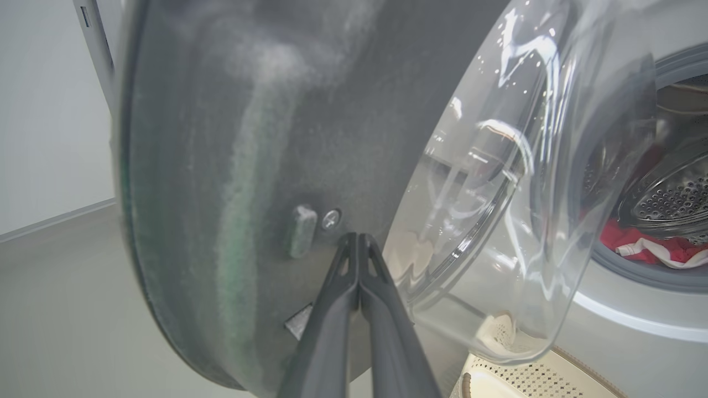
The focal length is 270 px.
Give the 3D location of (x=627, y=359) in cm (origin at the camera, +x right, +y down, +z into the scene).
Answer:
(45.0, 24.3, 42.4)

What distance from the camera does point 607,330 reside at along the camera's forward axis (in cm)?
41.7

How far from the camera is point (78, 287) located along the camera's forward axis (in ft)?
1.714

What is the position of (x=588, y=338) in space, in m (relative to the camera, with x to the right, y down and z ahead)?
(0.368, 0.199, 0.414)

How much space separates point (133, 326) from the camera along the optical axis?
0.487 m

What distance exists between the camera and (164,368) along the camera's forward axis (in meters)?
0.444

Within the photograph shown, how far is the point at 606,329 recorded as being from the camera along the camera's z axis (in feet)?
1.363

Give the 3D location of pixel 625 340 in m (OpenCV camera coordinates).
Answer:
(0.442, 0.210, 0.422)

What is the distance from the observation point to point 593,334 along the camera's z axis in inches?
16.48

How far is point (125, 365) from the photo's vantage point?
0.437 meters

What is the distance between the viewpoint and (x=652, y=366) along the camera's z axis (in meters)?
0.418

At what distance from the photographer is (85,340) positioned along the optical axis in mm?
453
